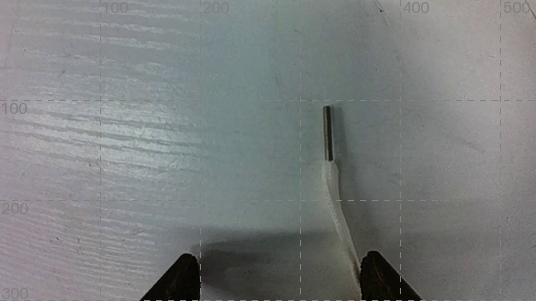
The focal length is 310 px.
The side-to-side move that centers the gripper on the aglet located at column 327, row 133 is 0.5 inches right.
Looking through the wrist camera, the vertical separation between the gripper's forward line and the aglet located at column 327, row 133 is 1.4 inches up.
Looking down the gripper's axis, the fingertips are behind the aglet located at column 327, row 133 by 1.0 inches.
